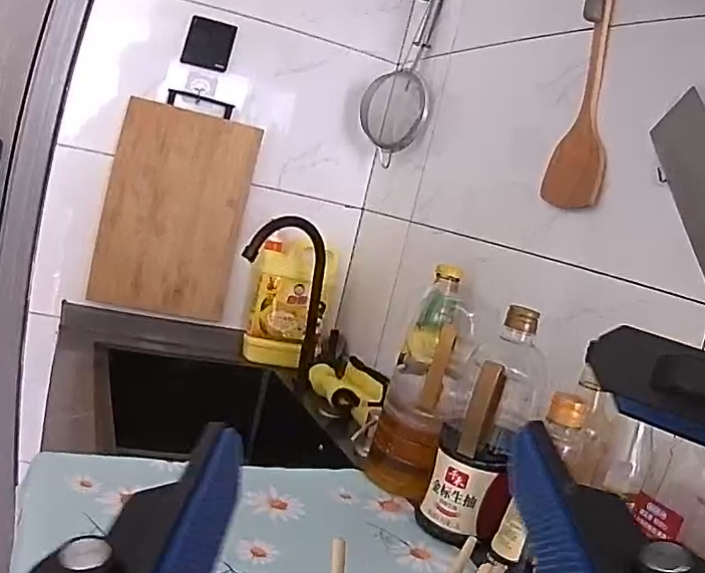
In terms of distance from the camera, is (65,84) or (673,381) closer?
(673,381)

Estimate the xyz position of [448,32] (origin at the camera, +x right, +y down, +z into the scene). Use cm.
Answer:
(16.6, -44.6, 101.8)

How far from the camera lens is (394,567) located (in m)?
0.547

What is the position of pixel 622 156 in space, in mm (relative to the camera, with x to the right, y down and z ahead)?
(300, -146, 635)

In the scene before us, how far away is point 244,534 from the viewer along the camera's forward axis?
0.548 m

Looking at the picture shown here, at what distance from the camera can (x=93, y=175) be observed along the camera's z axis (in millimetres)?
1013

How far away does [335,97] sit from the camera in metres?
1.149

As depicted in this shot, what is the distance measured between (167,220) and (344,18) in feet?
1.662

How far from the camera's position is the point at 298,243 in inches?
44.43

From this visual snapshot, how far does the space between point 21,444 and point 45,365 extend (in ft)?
0.572

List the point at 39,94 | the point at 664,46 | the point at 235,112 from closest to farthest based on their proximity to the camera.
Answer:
the point at 664,46 → the point at 39,94 → the point at 235,112

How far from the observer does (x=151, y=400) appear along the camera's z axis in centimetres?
103.2

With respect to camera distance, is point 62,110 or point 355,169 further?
point 355,169

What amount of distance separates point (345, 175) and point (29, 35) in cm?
66.0

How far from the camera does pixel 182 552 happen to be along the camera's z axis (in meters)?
0.089

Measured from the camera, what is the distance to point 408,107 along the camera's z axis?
40.85 inches

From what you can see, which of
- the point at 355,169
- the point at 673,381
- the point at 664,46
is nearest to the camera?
the point at 673,381

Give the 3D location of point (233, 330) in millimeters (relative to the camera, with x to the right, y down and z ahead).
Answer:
(-227, 84, 1166)

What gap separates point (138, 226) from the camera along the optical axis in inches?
40.89

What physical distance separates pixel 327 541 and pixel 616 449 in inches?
11.40

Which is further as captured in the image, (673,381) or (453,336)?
(453,336)

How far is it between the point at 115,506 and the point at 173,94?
74.3 cm

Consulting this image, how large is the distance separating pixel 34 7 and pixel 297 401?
0.829 m
